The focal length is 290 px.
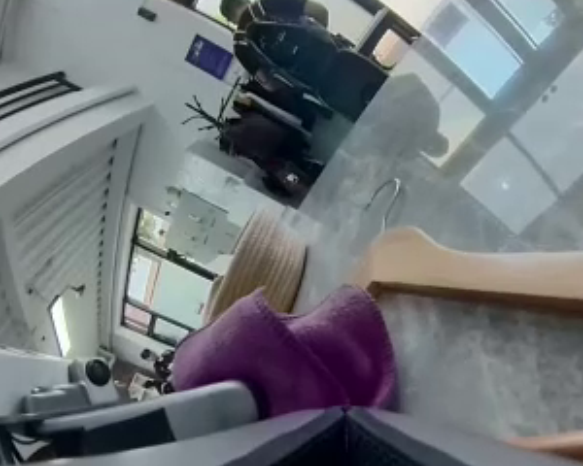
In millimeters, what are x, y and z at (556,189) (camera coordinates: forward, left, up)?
(104, -122, 24)

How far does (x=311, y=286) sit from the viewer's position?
347 millimetres

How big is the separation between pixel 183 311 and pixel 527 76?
19.795ft

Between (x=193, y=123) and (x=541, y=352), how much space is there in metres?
3.66

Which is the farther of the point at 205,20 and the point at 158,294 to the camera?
the point at 158,294

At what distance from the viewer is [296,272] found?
1.276 ft

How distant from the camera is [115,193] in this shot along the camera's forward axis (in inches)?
151.02

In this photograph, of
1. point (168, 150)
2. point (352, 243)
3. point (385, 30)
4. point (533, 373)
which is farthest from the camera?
point (168, 150)

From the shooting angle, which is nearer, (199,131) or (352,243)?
(352,243)

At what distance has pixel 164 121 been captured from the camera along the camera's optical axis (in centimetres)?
331.6

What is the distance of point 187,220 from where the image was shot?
11.445 ft

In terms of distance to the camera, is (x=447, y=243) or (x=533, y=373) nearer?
(x=533, y=373)

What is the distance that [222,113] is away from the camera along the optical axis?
2914 mm

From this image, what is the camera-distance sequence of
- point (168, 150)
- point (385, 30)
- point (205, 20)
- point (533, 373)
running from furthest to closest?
1. point (168, 150)
2. point (205, 20)
3. point (385, 30)
4. point (533, 373)

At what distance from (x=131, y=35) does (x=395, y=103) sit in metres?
3.66

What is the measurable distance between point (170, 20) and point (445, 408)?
12.268ft

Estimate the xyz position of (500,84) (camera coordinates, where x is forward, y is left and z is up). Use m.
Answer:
(0.188, -0.160, 0.124)

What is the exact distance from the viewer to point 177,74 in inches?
118.70

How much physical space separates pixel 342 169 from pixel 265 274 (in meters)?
0.23

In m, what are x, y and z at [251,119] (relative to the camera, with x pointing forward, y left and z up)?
(2.515, 0.356, 0.978)

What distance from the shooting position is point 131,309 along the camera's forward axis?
557.2cm

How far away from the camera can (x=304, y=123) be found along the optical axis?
112.20 inches

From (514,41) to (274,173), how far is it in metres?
2.60
